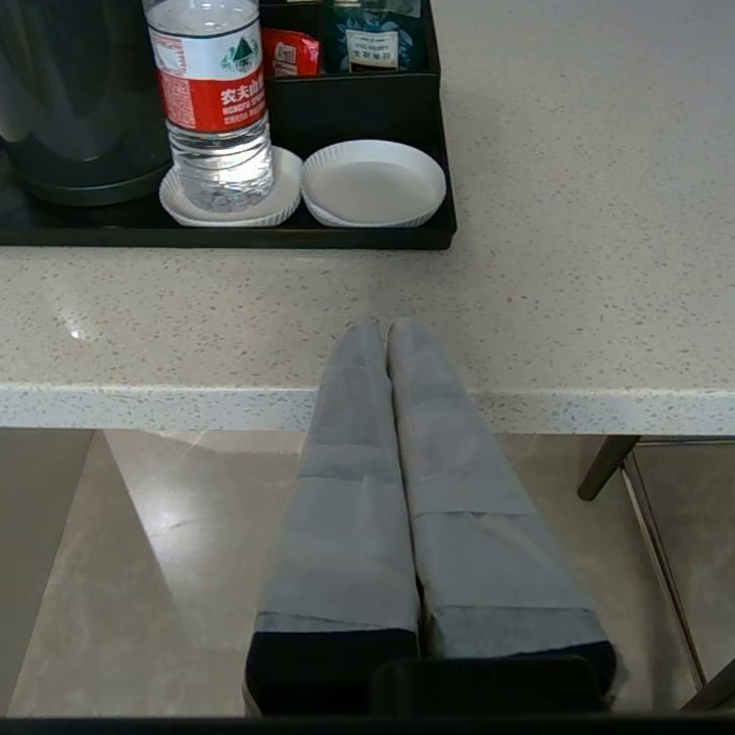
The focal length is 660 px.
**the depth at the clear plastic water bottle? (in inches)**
14.3 inches.

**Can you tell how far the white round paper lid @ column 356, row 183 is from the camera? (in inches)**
18.4 inches.

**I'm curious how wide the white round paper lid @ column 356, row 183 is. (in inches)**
3.9 inches.

